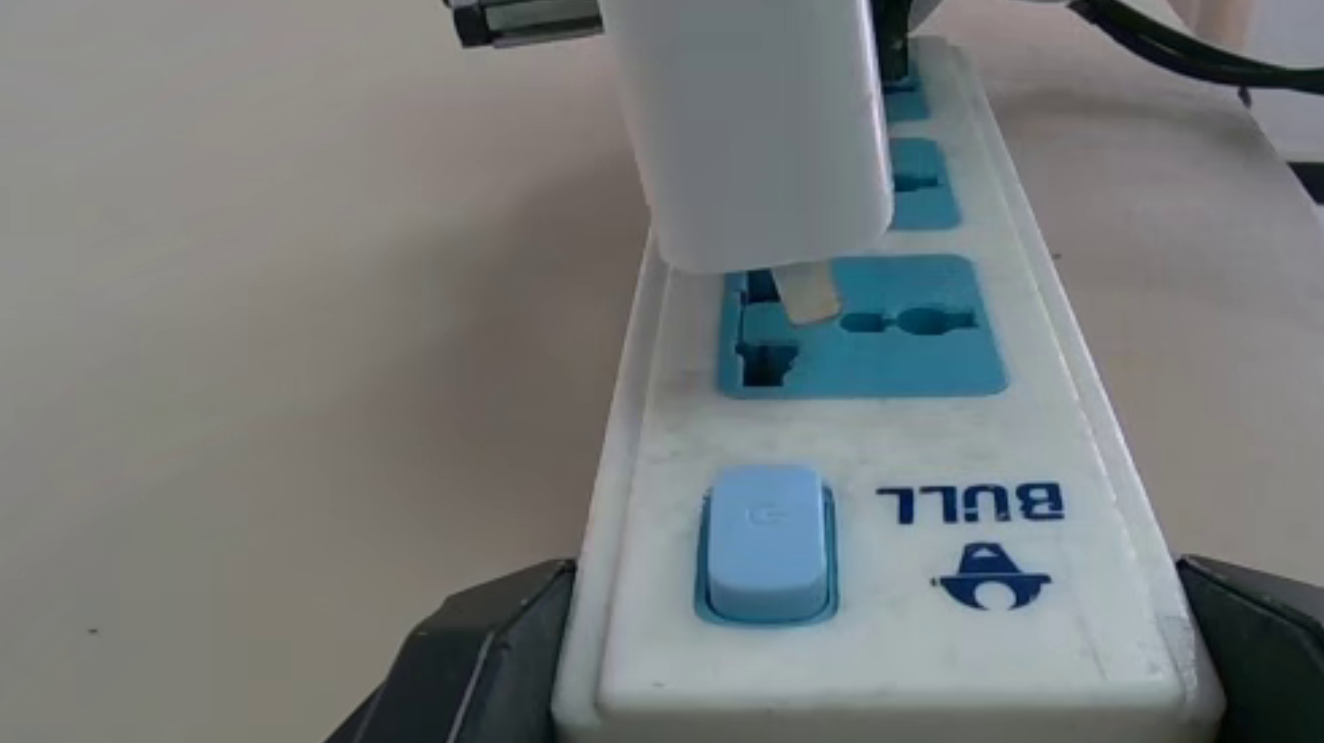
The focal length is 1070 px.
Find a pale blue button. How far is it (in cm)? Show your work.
Pixel: (768, 544)
Edge pixels: (701, 545), (833, 545)
Apparent span = 833 - 701 = 132 px
Physical span ≈ 1.2 cm
Distance = focal length · physical span / apparent span = 1070 · 1.2 / 132 = 9.7 cm
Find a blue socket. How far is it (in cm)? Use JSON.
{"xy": [866, 328], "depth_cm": 13.8}
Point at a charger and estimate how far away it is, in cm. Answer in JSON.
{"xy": [741, 49], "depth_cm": 8.9}
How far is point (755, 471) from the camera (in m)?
0.107
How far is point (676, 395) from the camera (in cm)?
12.5
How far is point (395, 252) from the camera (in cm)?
21.5
